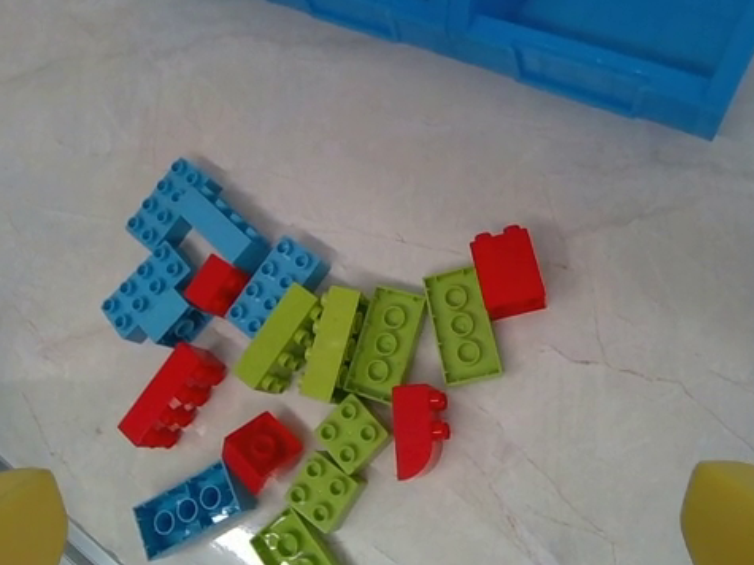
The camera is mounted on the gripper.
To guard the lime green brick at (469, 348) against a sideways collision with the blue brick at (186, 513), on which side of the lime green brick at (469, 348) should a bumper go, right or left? Left
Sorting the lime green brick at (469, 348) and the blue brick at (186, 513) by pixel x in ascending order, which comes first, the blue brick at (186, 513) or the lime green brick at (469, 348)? The blue brick
